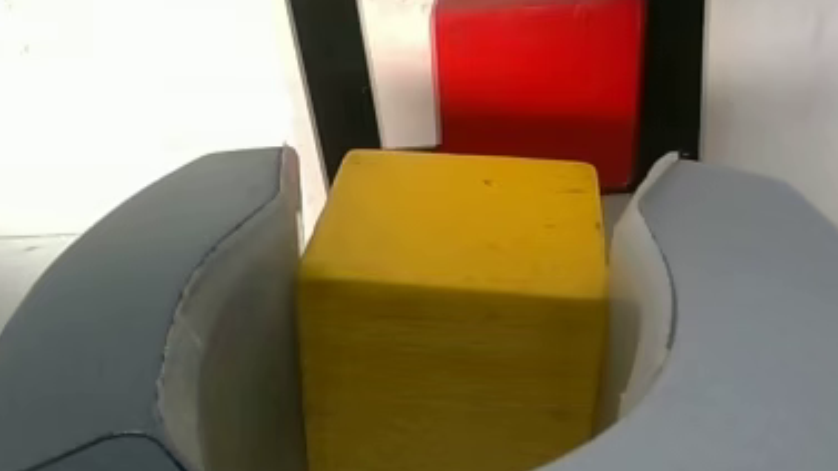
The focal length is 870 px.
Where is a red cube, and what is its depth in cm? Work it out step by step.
Location: (536, 29)
Opposite edges: (435, 62), (642, 68)
Apparent span = √((642 − 435)² + (68 − 62)²) = 207 px
Physical span ≈ 3.9 cm
Depth = focal length × physical span / apparent span = 870 × 3.9 / 207 = 16.4 cm
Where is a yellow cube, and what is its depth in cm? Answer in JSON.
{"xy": [476, 381], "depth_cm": 11.6}
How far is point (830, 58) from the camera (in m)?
0.196
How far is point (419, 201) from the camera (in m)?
0.128
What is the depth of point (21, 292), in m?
0.298
